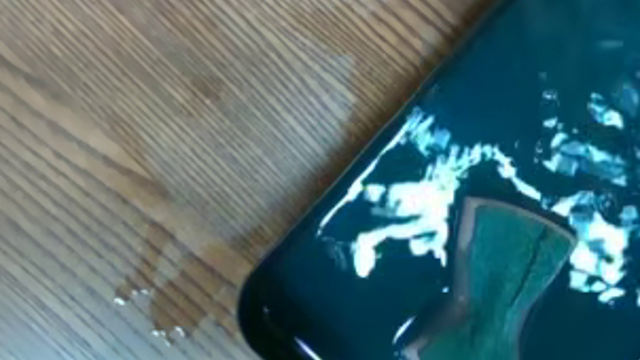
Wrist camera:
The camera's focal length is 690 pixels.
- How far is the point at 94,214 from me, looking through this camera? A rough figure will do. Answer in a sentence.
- I'd estimate 33 centimetres.
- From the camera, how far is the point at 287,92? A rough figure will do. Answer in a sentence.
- The point at 287,92 sits about 34 centimetres away.
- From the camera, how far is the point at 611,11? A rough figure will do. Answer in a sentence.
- The depth is 34 centimetres.
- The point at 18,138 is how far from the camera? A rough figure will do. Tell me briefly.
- Roughly 33 centimetres from the viewpoint.
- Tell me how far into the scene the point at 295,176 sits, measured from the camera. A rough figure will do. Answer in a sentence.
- I'd say 34 centimetres.
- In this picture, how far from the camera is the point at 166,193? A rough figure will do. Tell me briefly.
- Somewhere near 34 centimetres.
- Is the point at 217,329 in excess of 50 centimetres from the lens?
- No.
